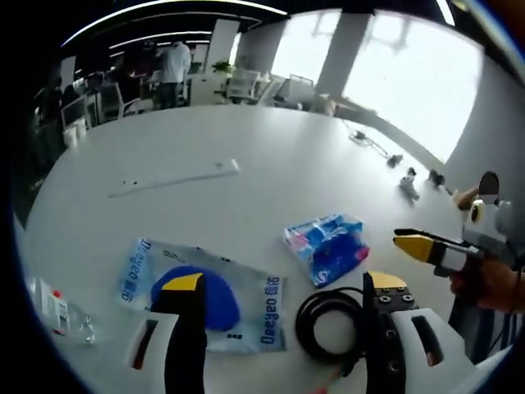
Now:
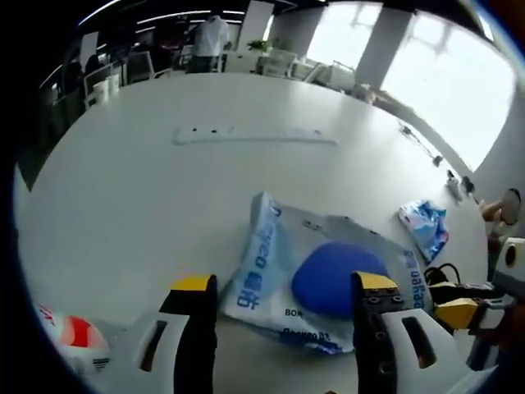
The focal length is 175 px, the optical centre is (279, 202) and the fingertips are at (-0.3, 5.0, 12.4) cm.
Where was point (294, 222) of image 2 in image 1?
[158, 252]
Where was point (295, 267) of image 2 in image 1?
[153, 282]
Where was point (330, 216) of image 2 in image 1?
[187, 247]
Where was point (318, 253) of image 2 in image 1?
[168, 275]
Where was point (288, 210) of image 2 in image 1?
[155, 244]
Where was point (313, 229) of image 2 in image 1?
[171, 257]
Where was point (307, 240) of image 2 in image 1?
[164, 265]
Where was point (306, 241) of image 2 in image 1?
[163, 266]
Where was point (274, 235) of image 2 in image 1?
[143, 262]
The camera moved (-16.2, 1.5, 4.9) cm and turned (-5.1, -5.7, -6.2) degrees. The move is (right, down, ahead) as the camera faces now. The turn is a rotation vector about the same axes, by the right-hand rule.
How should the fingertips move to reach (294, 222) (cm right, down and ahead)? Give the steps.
Match in image 1: (158, 252)
Lens distortion: too large to triangulate
Depth by eye ≈ 15.6 cm
Right of the camera = (x - centre x) * depth / focal length = (294 - 279) * 15.6 / 175 = 1.3 cm
Down from the camera = (y - centre y) * depth / focal length = (222 - 202) * 15.6 / 175 = 1.8 cm
Offset = (right, down, depth) - fingertips = (1.3, 1.8, 15.6) - (-0.3, 5.0, 12.4) = (1.6, -3.2, 3.2) cm
Between the fingers? no
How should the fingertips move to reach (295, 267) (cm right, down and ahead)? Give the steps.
Match in image 1: (153, 282)
Lens distortion: too large to triangulate
Depth by eye ≈ 13.3 cm
Right of the camera ≈ 1.3 cm
Down from the camera ≈ 5.1 cm
Offset = (right, down, depth) - fingertips = (1.3, 5.1, 13.3) - (-0.3, 5.0, 12.4) = (1.6, 0.1, 0.9) cm
Between the fingers? maybe
